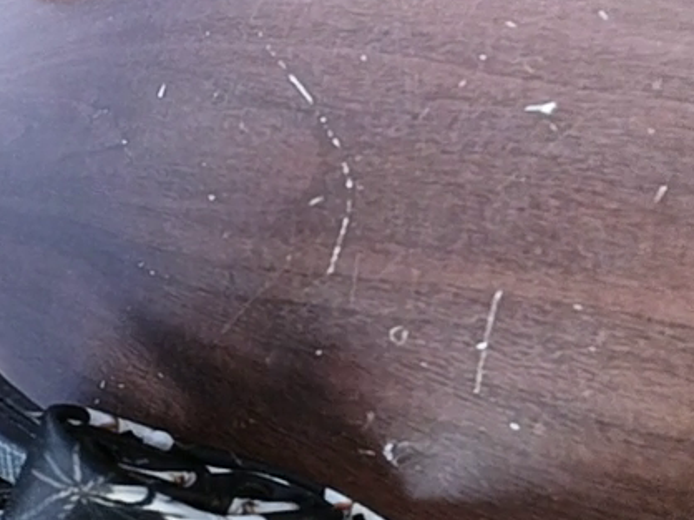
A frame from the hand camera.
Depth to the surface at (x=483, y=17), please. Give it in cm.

11.0 centimetres.

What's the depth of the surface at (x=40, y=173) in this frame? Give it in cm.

20.9 centimetres.

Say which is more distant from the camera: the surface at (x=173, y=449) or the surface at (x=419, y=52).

The surface at (x=419, y=52).

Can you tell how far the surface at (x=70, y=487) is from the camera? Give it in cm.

7.5 centimetres.

